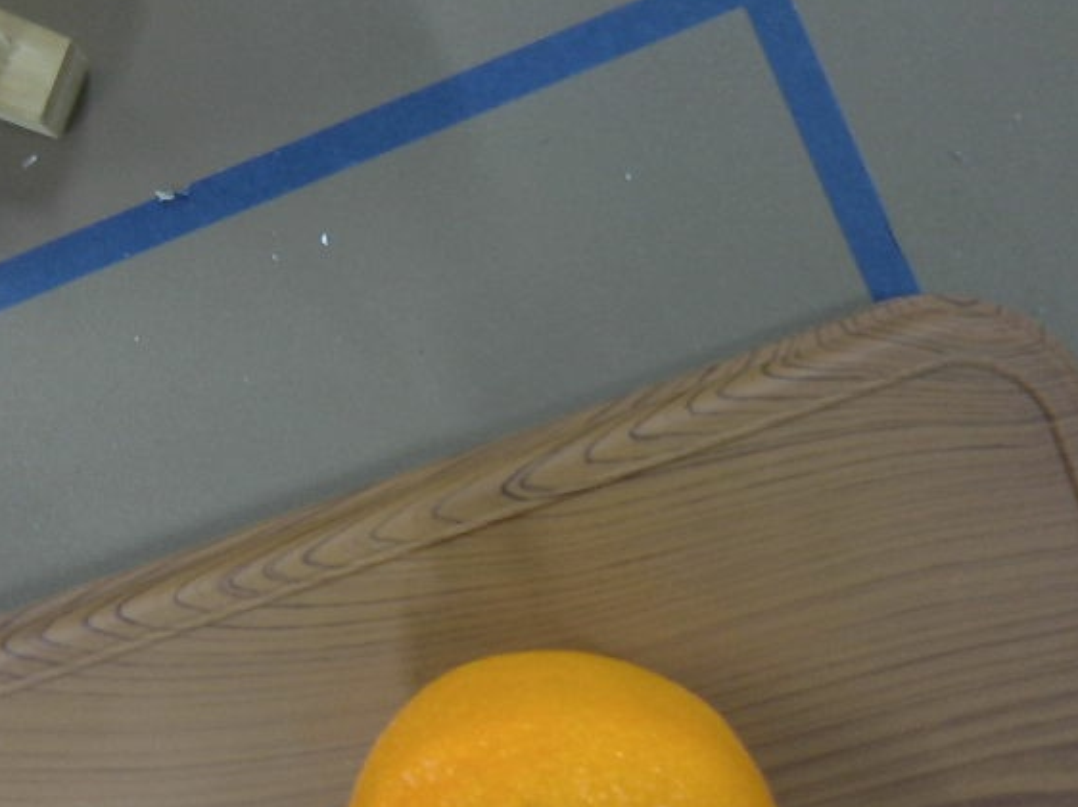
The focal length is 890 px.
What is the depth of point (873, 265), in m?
0.19
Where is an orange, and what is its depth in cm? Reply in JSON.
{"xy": [543, 744], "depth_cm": 13.6}
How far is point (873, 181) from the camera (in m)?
0.19
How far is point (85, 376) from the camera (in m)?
0.19
